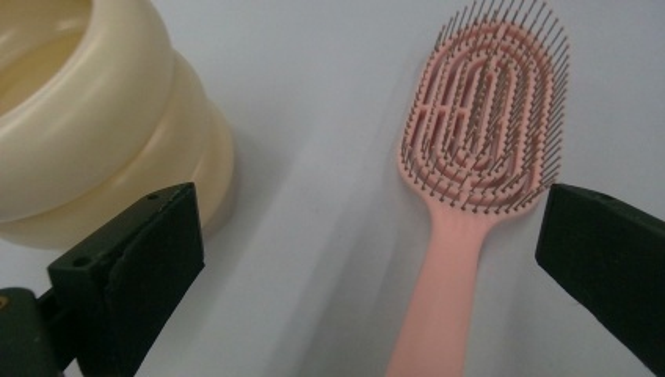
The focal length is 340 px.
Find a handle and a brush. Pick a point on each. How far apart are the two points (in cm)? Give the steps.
Handle: at (430, 347), depth ≈ 12.3 cm
Brush: at (479, 150), depth ≈ 16.5 cm
Offset in the image plane ≈ 8.4 cm
Depth offset = 16.5 - 12.3 = 4.2 cm
Total distance = √(offset in the image plane² + depth offset²) = √(8.4² + 4.2²) = 9.4 cm
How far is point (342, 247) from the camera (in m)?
0.169
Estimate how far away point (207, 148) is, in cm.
15.9
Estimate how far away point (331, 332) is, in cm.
15.4
